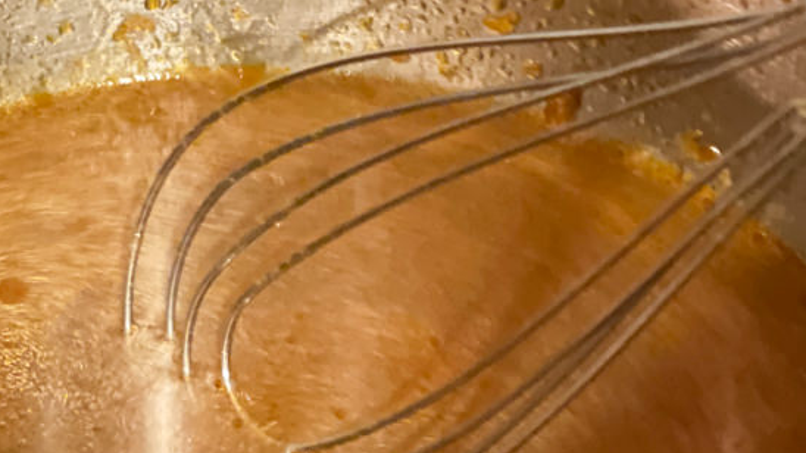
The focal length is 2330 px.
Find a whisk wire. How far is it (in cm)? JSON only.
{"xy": [389, 56], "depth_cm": 33.6}
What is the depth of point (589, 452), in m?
0.34
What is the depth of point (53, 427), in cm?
34.1
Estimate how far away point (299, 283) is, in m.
0.36
